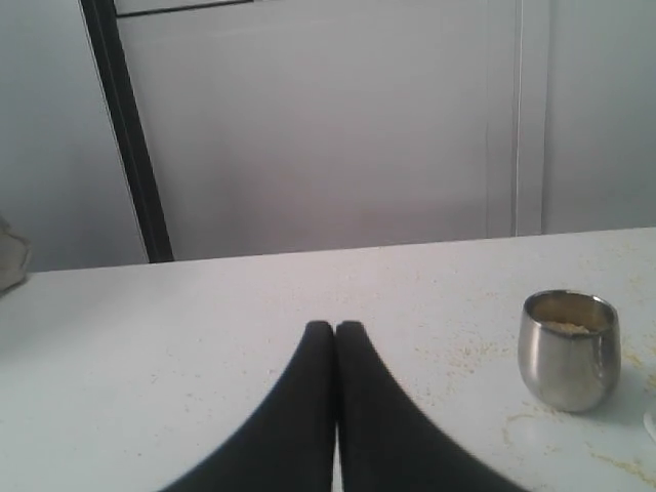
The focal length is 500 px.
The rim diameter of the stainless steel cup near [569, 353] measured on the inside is 0.061 metres.
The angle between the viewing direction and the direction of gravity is 67 degrees.
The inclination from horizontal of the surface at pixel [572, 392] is 90 degrees.
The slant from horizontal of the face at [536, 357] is 84 degrees.
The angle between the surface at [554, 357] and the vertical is 7 degrees.
